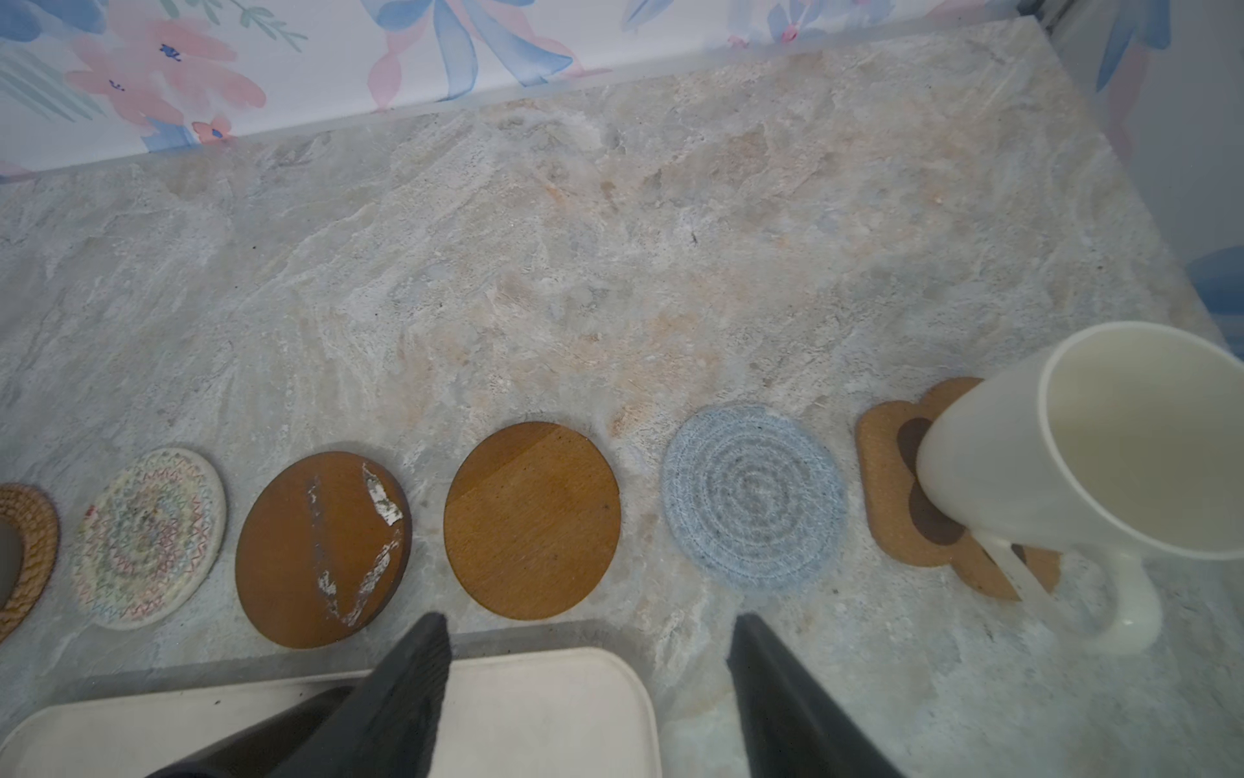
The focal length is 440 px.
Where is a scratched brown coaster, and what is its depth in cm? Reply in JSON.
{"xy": [326, 530], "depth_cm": 27.3}
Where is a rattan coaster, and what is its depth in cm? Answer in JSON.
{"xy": [917, 533], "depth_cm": 24.7}
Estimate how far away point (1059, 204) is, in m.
0.30
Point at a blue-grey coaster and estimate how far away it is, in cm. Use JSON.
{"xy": [753, 495], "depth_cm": 26.0}
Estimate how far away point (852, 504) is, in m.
0.26
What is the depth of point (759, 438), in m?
0.27
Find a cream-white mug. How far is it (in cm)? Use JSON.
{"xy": [1086, 428], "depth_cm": 21.2}
